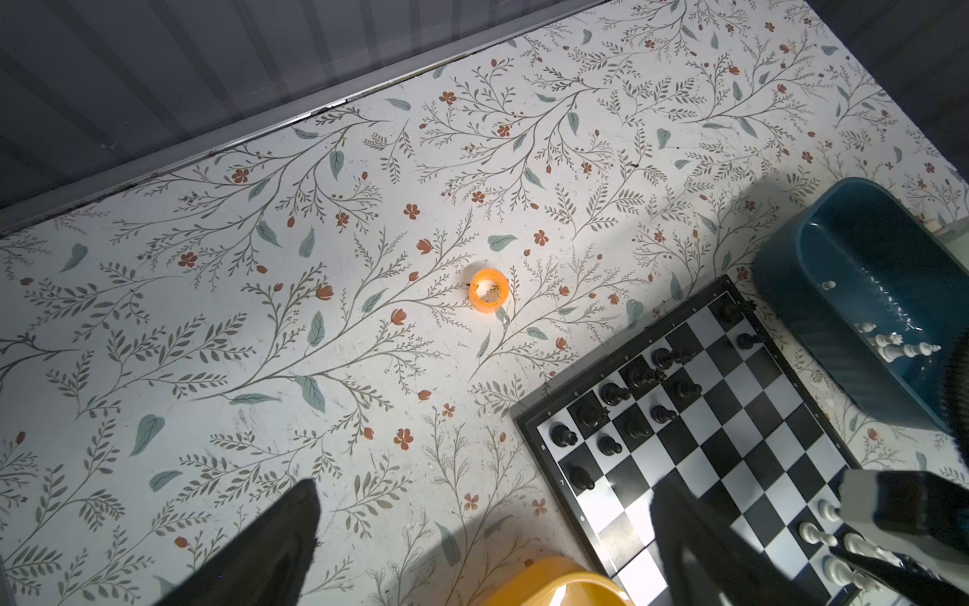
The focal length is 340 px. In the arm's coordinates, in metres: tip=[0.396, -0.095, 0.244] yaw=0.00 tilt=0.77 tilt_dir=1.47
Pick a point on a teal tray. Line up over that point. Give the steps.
Teal tray: pixel (817, 314)
Where the gripper would land: (457, 442)
Offset right in the image ≈ 0.357 m
Offset up in the image ≈ 0.110 m
Image right, in the arm's axes = (cos(yaw), sin(yaw)) = (cos(0.00), sin(0.00)) = (1.000, 0.000)
Image up, in the arm's axes = (-sin(yaw), cos(yaw)) = (0.000, 1.000)
Move = offset right · image right + offset up · image up = 0.357 · (1.000, 0.000) + 0.110 · (0.000, 1.000) = (0.357, 0.110) m
Target = tip + move = (0.396, -0.095) + (0.357, 0.110) = (0.753, 0.015) m
Length of the move = √(0.357² + 0.110²) = 0.374 m
Lined up already (within 0.02 m)? 0.374 ≥ 0.02, so no
